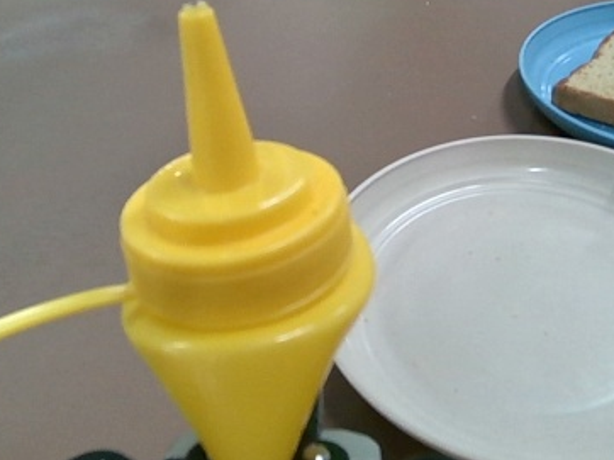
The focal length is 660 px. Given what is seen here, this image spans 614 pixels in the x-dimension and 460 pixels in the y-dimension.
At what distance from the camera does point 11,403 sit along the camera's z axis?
1.020 feet

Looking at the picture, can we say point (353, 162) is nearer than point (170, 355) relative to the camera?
No

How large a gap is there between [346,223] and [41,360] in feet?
0.871

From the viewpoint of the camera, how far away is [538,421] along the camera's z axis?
26.4 cm

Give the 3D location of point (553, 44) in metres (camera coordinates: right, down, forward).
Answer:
(0.175, -0.131, 0.448)

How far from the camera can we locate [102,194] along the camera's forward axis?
1.371 feet

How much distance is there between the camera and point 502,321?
0.302m

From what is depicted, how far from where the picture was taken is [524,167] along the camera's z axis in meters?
0.362

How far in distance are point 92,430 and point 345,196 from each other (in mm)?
231

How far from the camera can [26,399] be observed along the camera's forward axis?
12.26 inches

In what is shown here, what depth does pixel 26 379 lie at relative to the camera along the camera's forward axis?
31.9 centimetres

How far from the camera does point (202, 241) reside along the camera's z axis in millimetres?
100

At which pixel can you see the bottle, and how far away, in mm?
(233, 248), 99 mm

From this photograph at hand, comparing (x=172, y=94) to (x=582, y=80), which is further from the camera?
(x=172, y=94)

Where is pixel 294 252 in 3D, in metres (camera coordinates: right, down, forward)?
(-0.002, 0.003, 0.100)

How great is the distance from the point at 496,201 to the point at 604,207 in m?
0.056

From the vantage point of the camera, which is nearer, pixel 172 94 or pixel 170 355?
pixel 170 355

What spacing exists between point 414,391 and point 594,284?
10.5 cm
